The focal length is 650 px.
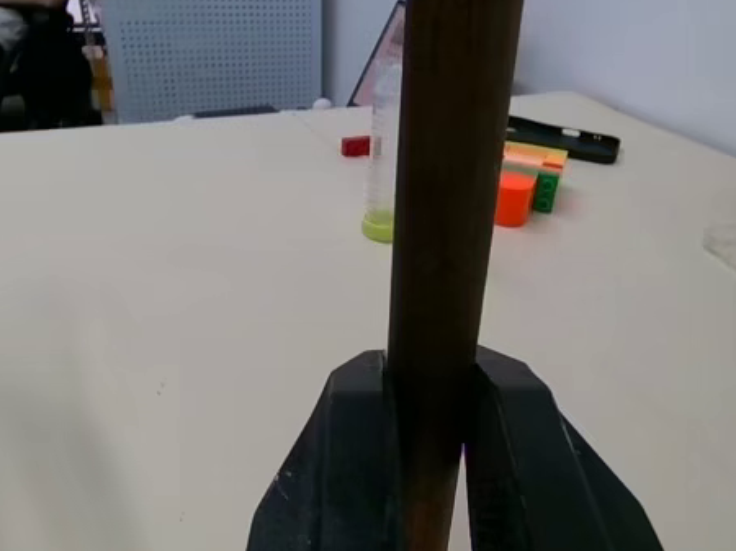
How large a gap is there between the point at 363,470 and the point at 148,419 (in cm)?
25.3

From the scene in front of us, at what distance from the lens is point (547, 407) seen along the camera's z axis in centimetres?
7.7

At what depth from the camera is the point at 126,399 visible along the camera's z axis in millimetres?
304

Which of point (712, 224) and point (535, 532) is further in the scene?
point (712, 224)

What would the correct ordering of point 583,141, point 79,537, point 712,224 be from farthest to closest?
point 583,141
point 712,224
point 79,537

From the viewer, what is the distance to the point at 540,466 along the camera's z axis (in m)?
0.068

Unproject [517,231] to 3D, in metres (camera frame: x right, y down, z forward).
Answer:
(0.113, -0.033, 0.493)

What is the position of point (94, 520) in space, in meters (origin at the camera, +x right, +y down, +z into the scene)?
(-0.104, 0.093, 0.237)

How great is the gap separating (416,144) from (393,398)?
32 millimetres

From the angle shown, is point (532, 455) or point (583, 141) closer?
point (532, 455)

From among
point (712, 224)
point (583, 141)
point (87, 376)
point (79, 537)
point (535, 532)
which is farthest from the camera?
point (583, 141)

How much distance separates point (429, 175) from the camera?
0.246 ft

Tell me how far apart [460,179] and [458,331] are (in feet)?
0.064

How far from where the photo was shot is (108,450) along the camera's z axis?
0.273 metres

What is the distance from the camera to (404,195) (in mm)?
77

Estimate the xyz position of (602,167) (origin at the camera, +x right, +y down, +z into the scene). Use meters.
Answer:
(0.222, -0.102, 0.620)

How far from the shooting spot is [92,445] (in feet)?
0.899

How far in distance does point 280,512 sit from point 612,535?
0.109 ft

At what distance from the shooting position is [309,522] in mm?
62

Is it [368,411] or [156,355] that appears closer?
[368,411]

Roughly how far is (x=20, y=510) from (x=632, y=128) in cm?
71.3

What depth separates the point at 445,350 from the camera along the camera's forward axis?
83mm

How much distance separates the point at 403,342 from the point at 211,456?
0.708 feet
